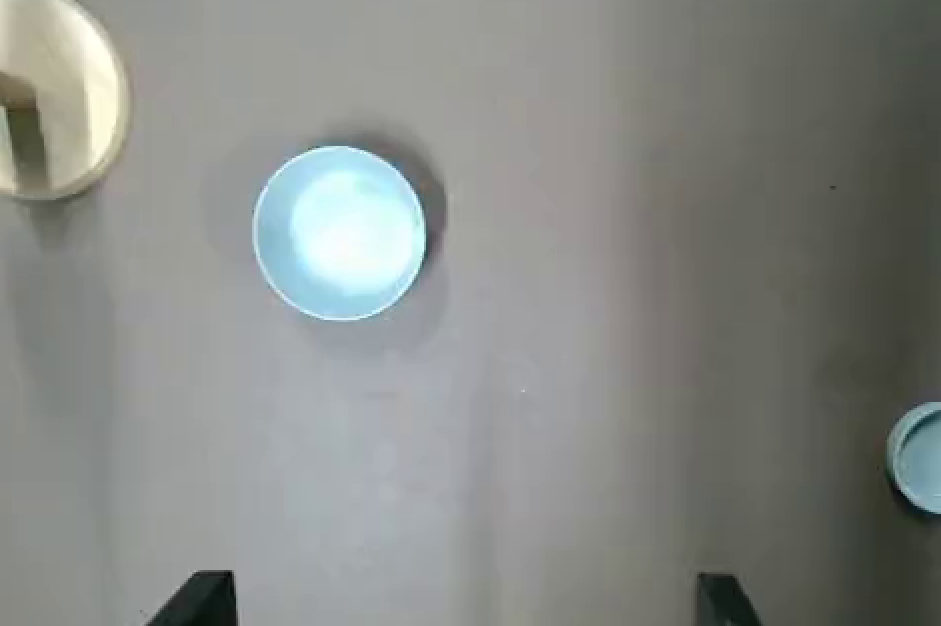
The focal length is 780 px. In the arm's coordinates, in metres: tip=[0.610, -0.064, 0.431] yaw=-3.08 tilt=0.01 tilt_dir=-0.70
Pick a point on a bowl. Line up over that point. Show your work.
Bowl: pixel (337, 233)
Where the gripper would land: (515, 332)
Error right in the picture: about -0.130 m
Error up in the picture: about 0.075 m
Picture right, in the arm's axes = (cos(yaw), sin(yaw)) = (cos(-3.08), sin(-3.08)) = (-0.998, -0.062)
Picture up, in the arm's axes = (-sin(yaw), cos(yaw)) = (0.062, -0.998)
Move = error right * picture right + error up * picture up = -0.130 * (-0.998, -0.062) + 0.075 * (0.062, -0.998) = (0.134, -0.067) m
Goal = tip + move = (0.610, -0.064) + (0.134, -0.067) = (0.744, -0.131) m
Distance to move = sqrt(0.134^2 + (-0.067)^2) = 0.150 m
Already lined up (within 0.02 m)? 0.150 >= 0.02, so no
